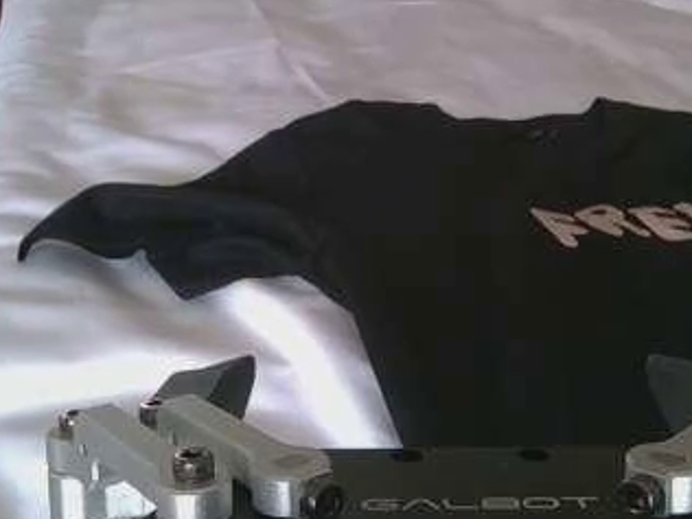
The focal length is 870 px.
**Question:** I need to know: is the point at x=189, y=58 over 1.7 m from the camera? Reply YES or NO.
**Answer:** NO

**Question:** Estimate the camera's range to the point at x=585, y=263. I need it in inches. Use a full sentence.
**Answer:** The point at x=585, y=263 is at a depth of 19.4 in.

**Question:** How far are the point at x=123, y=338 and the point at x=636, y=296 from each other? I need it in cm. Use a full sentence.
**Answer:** The point at x=123, y=338 and the point at x=636, y=296 sit about 26.6 cm from each other.

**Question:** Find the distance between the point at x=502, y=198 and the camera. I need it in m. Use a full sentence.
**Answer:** The point at x=502, y=198 is at a depth of 0.569 m.

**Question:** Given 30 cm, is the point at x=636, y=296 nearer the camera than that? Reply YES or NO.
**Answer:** NO

